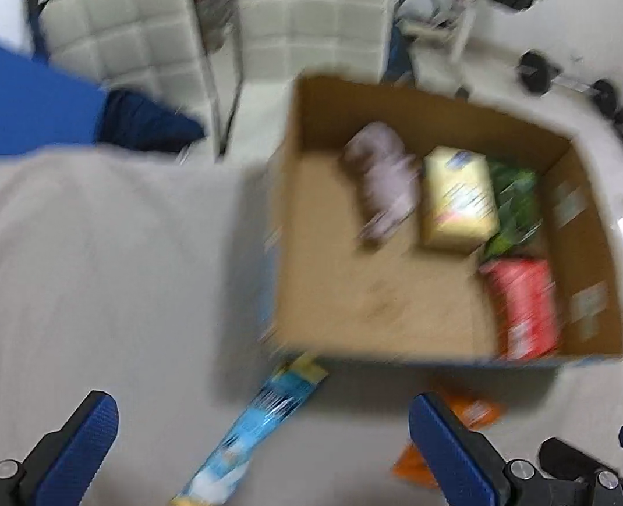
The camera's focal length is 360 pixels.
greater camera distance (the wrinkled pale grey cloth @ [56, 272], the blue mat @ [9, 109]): the blue mat
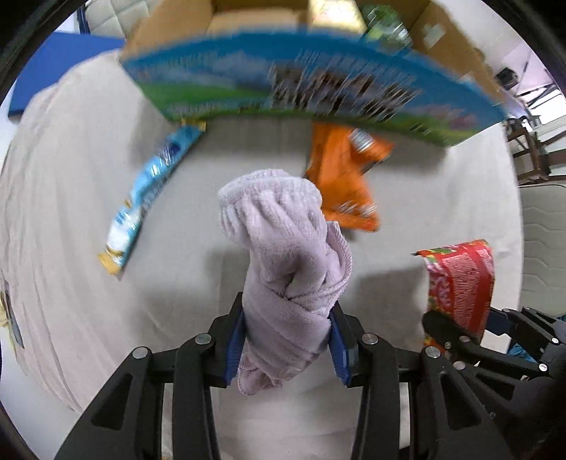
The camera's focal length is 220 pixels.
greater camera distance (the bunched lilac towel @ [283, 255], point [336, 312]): point [336, 312]
